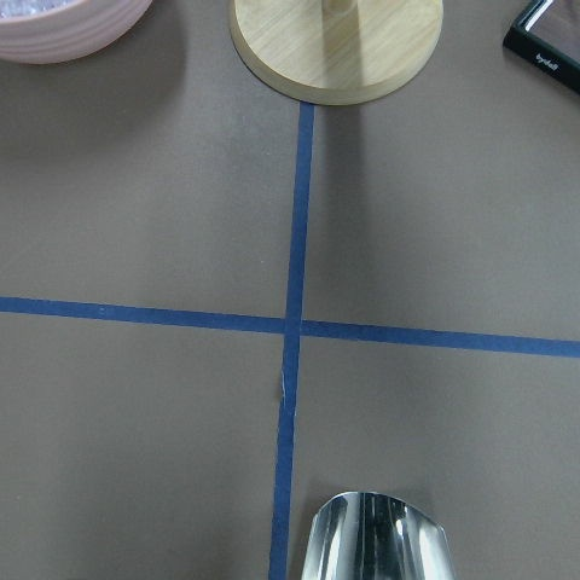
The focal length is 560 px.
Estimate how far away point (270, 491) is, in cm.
33.1
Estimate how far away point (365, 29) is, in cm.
38.6
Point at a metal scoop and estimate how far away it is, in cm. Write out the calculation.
Pixel: (366, 537)
Edge pixels: (309, 535), (444, 535)
Apparent size = 444 - 309 = 135 px
True size ≈ 7.5 cm
Distance from the camera = focal length × true size / apparent size = 560 × 7.5 / 135 = 31.1 cm
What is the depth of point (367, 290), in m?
0.356
